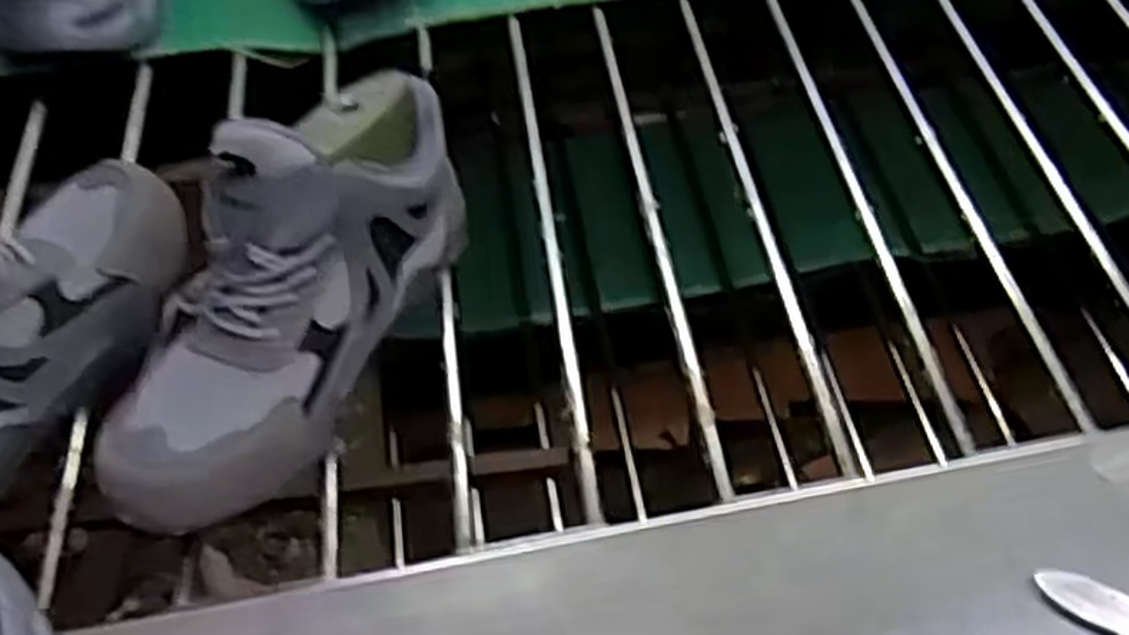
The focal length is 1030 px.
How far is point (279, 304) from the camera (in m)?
0.513
